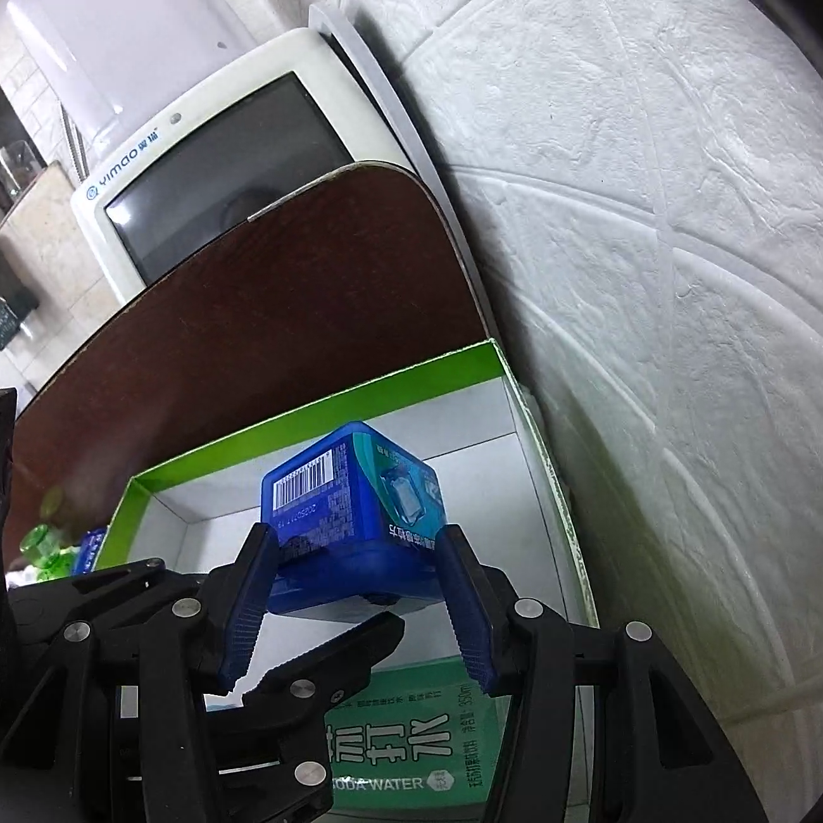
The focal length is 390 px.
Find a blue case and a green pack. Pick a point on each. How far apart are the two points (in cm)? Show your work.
Blue case: pixel (357, 515), depth ~ 10.9 cm
Green pack: pixel (416, 741), depth ~ 12.9 cm
Offset across the image ~ 11.3 cm
Depth offset = 12.9 - 10.9 = 2.0 cm
Total distance = sqrt(offset across the image**2 + depth offset**2) = sqrt(11.3**2 + 2.0**2) = 11.5 cm
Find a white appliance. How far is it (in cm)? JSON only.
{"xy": [283, 115], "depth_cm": 18.0}
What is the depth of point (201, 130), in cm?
18.1
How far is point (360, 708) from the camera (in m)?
0.150
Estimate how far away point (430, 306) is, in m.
0.210
